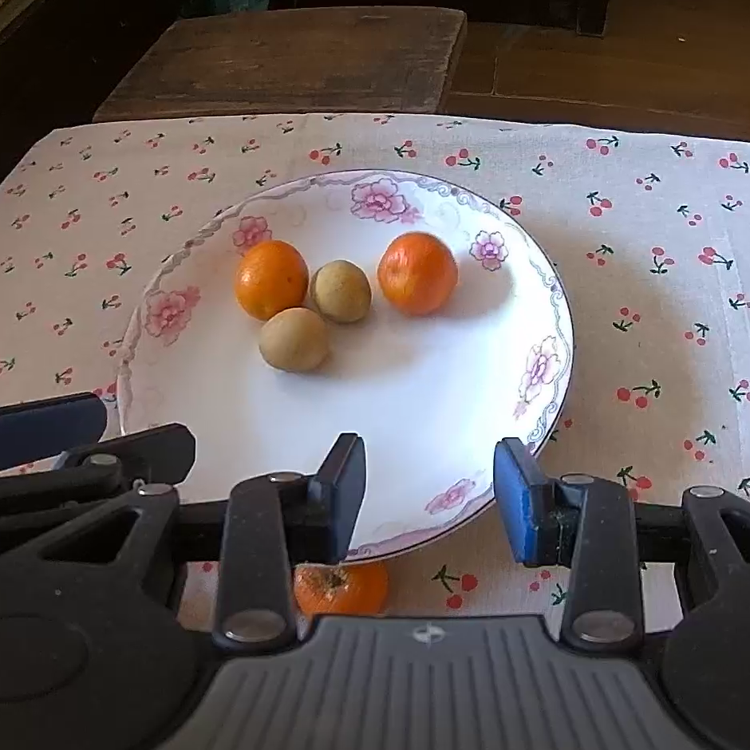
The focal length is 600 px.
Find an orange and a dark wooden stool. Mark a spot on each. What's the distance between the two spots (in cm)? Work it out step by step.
Orange: pixel (269, 274), depth ≈ 24.9 cm
Dark wooden stool: pixel (375, 57), depth ≈ 40.3 cm
Offset in the image plane ≈ 17.1 cm
Depth offset = 40.3 - 24.9 = 15.4 cm
Straight-line distance = √(offset in the image plane² + depth offset²) = √(17.1² + 15.4²) = 23.0 cm
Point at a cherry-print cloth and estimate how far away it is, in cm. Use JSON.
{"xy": [743, 346], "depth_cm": 24.4}
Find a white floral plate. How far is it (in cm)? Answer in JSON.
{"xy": [432, 389], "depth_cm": 24.1}
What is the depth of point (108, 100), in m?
0.41
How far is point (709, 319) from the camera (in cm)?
25.4
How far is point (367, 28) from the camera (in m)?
0.43
